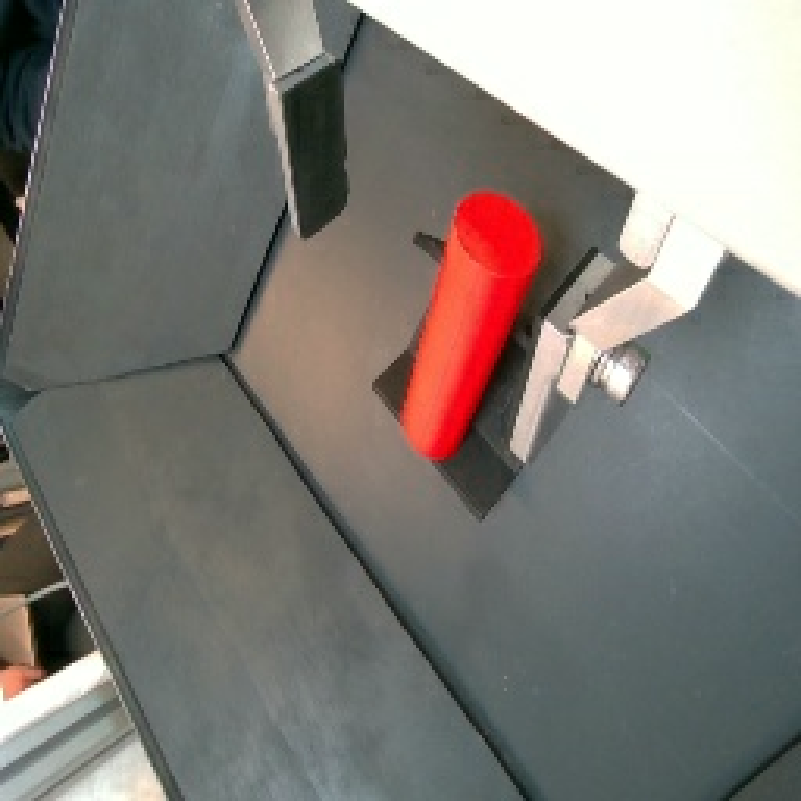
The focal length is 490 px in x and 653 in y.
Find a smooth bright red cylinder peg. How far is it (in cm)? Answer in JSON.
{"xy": [492, 248], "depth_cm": 25.6}
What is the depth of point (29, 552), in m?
1.16
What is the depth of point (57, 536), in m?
0.47
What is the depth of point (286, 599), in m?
0.44
